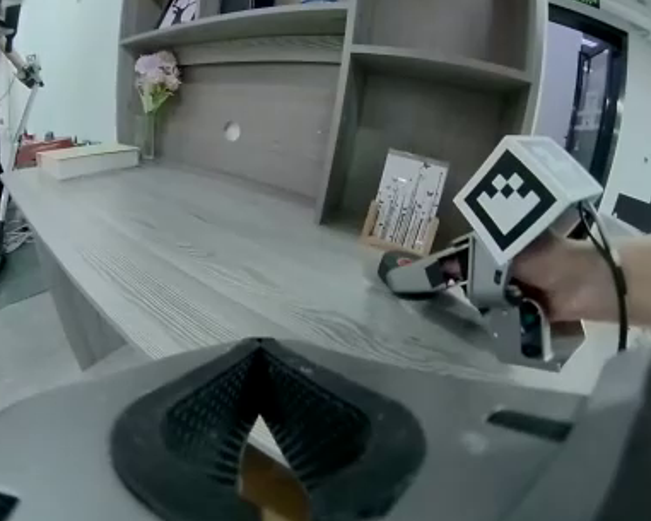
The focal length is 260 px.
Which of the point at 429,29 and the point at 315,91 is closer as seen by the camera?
the point at 429,29

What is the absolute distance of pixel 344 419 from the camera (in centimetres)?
7.4

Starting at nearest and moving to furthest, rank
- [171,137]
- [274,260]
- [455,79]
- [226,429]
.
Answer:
[226,429], [274,260], [455,79], [171,137]

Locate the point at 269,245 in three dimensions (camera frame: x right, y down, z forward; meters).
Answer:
(-0.071, -0.019, 0.324)

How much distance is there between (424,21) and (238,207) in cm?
46.6

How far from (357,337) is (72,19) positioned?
2.016 metres

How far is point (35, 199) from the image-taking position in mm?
247

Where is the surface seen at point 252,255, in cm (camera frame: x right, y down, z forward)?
(-8.5, -0.5, 29.4)

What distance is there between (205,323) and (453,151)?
46.6 cm

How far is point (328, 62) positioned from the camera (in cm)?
40.7

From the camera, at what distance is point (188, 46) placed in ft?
1.457

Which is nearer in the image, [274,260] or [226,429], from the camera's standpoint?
[226,429]

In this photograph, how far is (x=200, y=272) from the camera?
0.241m

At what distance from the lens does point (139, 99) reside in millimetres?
474

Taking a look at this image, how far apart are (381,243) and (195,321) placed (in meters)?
0.288

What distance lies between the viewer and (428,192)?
37.2 centimetres

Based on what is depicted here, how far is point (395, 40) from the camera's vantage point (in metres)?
0.366

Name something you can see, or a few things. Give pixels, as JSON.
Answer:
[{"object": "thin brown-edged panel", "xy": [277, 504]}]
